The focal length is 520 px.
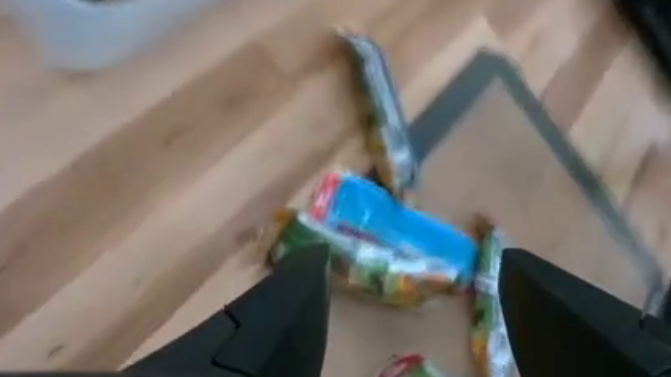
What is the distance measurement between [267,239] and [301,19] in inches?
5.95

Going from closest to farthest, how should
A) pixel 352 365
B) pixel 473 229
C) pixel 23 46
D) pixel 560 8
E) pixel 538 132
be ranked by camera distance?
pixel 23 46 → pixel 352 365 → pixel 473 229 → pixel 538 132 → pixel 560 8

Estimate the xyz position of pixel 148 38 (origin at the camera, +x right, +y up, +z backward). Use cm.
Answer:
(-10.1, 8.2, -28.9)

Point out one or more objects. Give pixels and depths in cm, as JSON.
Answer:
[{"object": "light blue bar", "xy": [399, 231], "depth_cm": 31.5}]

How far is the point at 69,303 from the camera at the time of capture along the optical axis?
0.248 meters

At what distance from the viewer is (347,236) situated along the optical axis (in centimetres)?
29.9

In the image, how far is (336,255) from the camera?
285 millimetres

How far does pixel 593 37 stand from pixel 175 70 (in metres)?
0.419

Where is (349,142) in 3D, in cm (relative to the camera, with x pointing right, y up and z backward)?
(0.9, 3.0, -33.7)

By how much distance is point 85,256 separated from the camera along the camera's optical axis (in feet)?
0.837

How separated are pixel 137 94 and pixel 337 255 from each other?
5.42 inches

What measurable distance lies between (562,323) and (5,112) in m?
0.266

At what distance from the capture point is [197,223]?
282mm

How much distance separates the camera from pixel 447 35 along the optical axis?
0.402 metres

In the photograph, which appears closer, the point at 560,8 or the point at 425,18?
the point at 425,18

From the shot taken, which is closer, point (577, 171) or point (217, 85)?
point (217, 85)

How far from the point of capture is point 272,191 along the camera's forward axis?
0.306 meters

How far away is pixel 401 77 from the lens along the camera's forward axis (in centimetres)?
37.0
